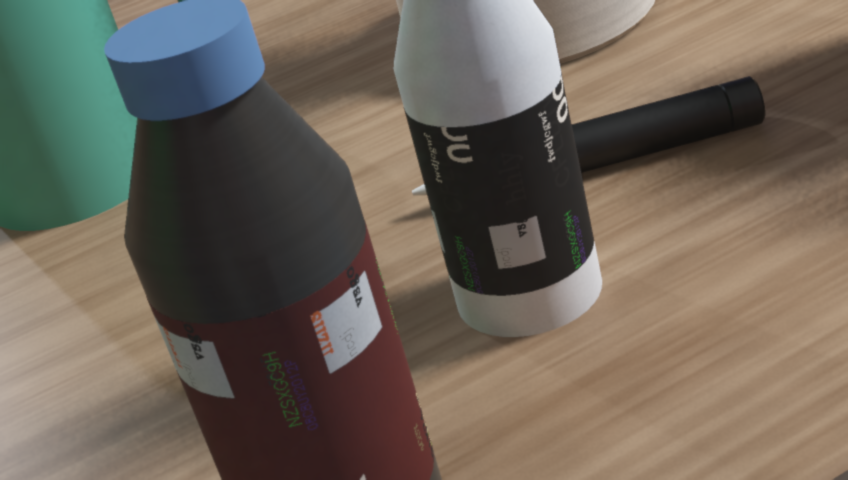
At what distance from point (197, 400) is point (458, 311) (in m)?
0.126

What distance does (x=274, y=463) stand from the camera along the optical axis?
302 mm

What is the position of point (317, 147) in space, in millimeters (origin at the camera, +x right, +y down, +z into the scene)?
(-23, -20, 288)

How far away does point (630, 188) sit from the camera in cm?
45.0

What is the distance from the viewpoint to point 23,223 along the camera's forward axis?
0.525 meters

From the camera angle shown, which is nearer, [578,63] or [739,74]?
[739,74]

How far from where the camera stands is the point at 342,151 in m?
0.522

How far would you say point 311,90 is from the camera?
57.8cm

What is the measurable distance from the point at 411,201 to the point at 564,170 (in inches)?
4.36

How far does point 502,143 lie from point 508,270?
41 mm

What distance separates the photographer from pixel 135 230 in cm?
28.5

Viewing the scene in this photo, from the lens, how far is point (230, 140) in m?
0.272

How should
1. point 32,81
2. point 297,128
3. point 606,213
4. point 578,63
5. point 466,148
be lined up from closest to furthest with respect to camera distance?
point 297,128 < point 466,148 < point 606,213 < point 32,81 < point 578,63

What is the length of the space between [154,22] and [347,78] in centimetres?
30.1

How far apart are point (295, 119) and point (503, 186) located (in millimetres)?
96

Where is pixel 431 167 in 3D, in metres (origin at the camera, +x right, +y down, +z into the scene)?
(0.002, -0.020, 0.374)

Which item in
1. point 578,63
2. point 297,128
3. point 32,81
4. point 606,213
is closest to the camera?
point 297,128

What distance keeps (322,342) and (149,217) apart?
4.5 cm

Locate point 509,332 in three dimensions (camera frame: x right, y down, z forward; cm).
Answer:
(2.5, 2.7, 39.4)

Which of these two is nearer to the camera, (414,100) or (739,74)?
(414,100)

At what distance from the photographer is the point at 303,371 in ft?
0.951

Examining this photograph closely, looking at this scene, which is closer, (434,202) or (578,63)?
(434,202)

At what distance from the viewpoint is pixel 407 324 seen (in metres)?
0.413
